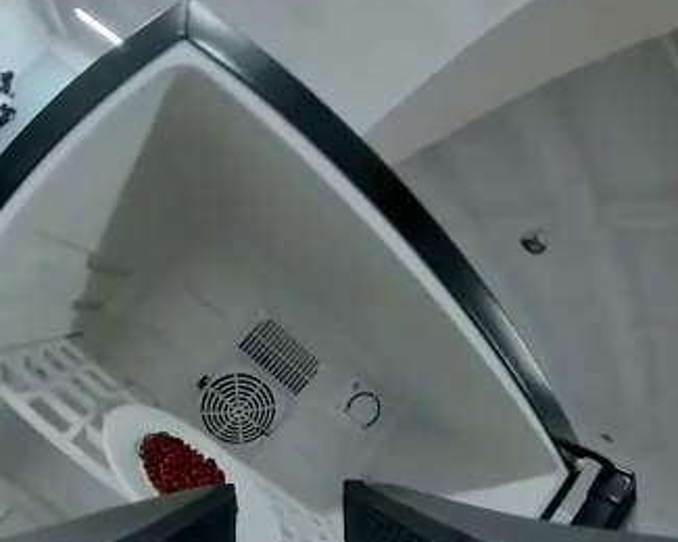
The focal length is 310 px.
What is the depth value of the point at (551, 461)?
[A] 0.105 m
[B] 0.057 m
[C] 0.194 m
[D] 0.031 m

[C] 0.194 m

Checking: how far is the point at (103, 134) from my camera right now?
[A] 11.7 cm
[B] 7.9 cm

[A] 11.7 cm

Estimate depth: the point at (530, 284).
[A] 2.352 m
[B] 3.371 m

[B] 3.371 m

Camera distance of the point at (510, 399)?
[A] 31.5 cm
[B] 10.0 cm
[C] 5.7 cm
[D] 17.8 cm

[D] 17.8 cm

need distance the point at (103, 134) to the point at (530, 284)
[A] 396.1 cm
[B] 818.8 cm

[A] 396.1 cm

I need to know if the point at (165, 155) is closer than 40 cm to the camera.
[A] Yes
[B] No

[A] Yes

